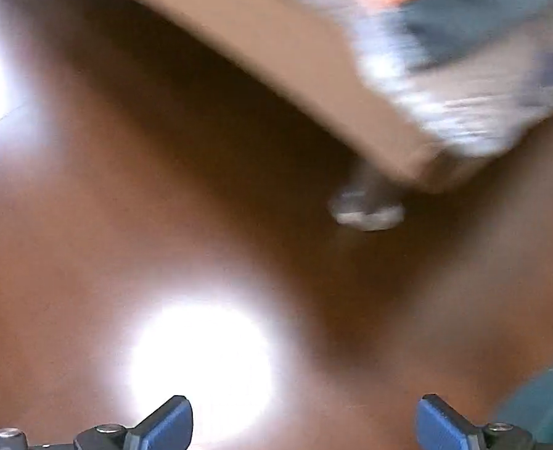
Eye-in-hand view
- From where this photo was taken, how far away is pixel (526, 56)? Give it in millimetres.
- Roughly 272 mm
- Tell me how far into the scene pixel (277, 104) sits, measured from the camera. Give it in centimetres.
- Roughly 66.6 cm
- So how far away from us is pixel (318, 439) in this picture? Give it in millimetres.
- Roughly 410 mm
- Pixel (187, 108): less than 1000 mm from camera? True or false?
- True
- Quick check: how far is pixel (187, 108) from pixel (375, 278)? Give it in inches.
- Roughly 13.6 in
